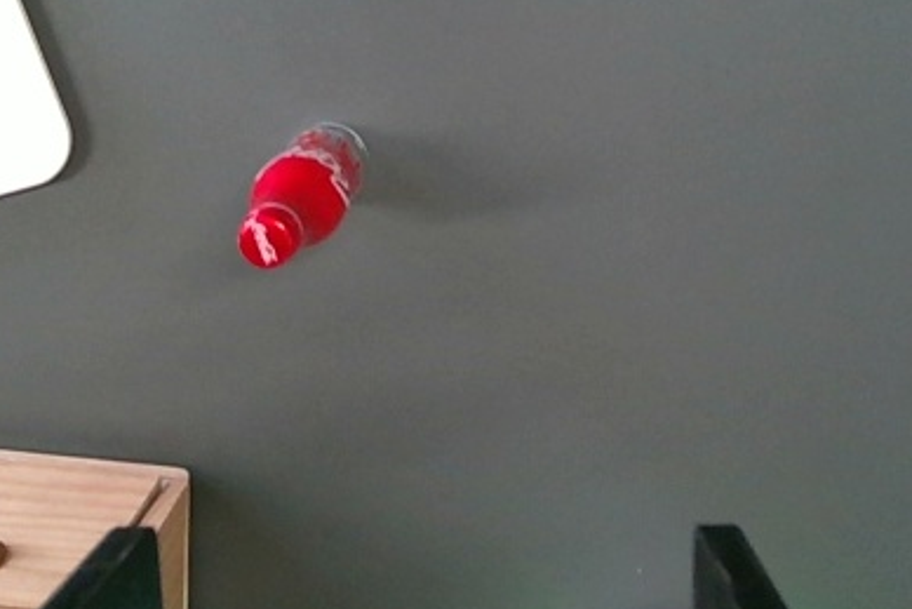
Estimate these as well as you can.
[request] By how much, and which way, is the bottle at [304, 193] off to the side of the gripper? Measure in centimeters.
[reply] Left by 7.7 cm.
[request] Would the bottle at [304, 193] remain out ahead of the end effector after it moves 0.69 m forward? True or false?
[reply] False.
